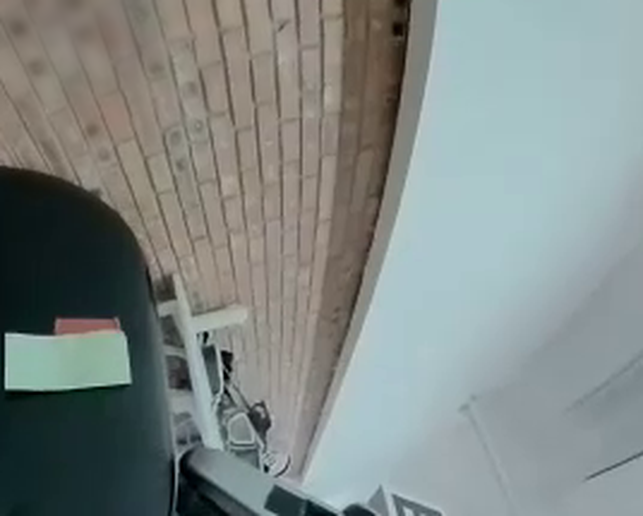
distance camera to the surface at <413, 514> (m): 0.19
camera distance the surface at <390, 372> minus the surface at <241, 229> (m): 0.84
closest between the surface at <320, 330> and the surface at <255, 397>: surface at <320, 330>
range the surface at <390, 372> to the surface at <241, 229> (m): 1.26
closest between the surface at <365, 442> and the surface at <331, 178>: surface at <331, 178>
